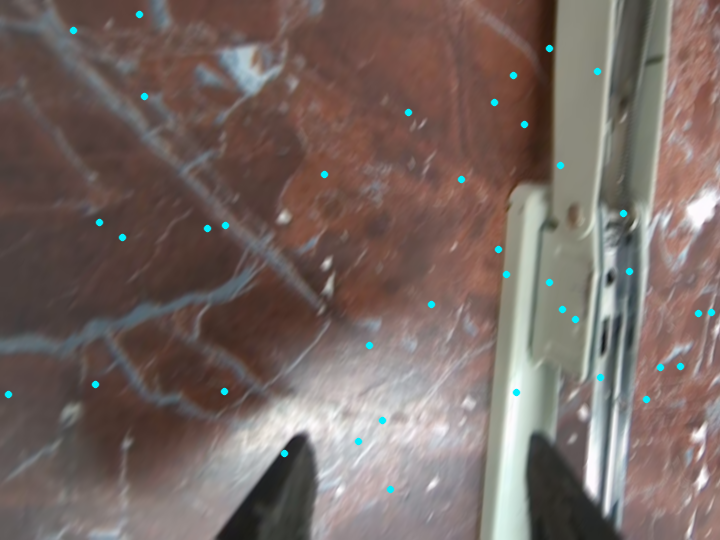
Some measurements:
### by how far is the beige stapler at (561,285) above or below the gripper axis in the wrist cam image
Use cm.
Jog 1.6cm up.

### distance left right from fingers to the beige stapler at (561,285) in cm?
Estimate: 4.2cm right.

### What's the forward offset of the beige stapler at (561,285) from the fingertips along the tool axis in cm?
Roughly 3.9cm ahead of the tips.

